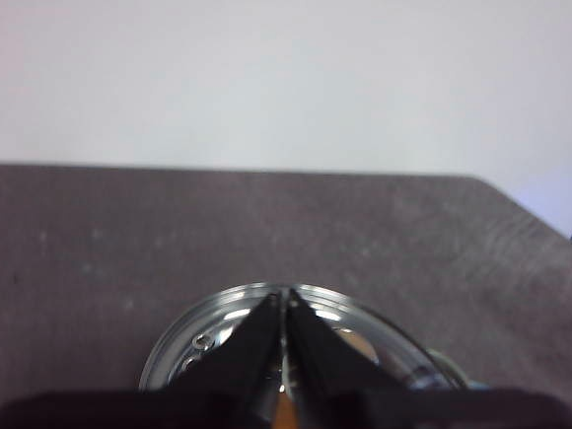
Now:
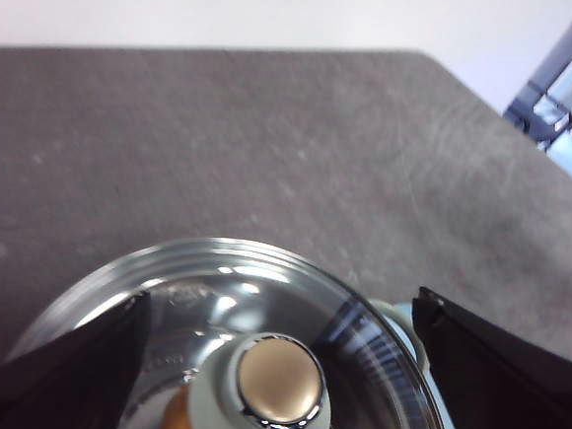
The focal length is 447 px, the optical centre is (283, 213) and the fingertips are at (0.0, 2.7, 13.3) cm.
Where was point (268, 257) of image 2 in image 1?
[338, 306]
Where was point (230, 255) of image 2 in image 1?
[307, 301]
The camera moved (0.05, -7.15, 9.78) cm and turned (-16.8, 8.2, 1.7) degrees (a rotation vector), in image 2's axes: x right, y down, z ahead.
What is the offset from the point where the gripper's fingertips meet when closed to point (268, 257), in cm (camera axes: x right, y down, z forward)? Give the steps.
Same point in image 1: (338, 306)
Lens distortion: small
With the camera's turn undone = (338, 306) rotated by (16.8, -8.2, -1.7) degrees = (274, 172)
Parallax in y = 172 - 257 = -85 px
Pixels from centre = 172 - 213 = -41 px
Depth = (focal length * move down - pixels from centre * move ahead) / parallax = (447 * (-7.15) - (-41) * 9.78) / (-85) = (-3196.05 - (-400.98)) / (-85) = -2795.07 / (-85) = 32.9 cm
Right of the camera = (x - centre x) * depth / focal length = (268 - 283) * 32.9 / 447 = -1.1 cm
Down from the camera = (y - centre y) * depth / focal length = (257 - 213) * 32.9 / 447 = 3.2 cm
From the fingertips = (right, down, depth) - fingertips = (-1.1, 3.2, 32.9) - (0.0, 2.7, 13.3) = (-1.1, 0.5, 19.6) cm
Would the fingertips close on that exact spot? no
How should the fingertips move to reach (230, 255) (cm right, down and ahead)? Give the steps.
Same point in image 1: (307, 301)
Lens distortion: small
With the camera's turn undone = (307, 301) rotated by (16.8, -8.2, -1.7) degrees = (243, 169)
Parallax in y = 169 - 255 = -86 px
Pixels from centre = 169 - 213 = -44 px
Depth = (focal length * move down - pixels from centre * move ahead) / parallax = (447 * (-7.15) - (-44) * 9.78) / (-86) = (-3196.05 - (-430.32)) / (-86) = -2765.73 / (-86) = 32.2 cm
Right of the camera = (x - centre x) * depth / focal length = (230 - 283) * 32.2 / 447 = -3.8 cm
Down from the camera = (y - centre y) * depth / focal length = (255 - 213) * 32.2 / 447 = 3.0 cm
From the fingertips = (right, down, depth) - fingertips = (-3.8, 3.0, 32.2) - (0.0, 2.7, 13.3) = (-3.8, 0.3, 18.9) cm
Would the fingertips close on that exact spot? no
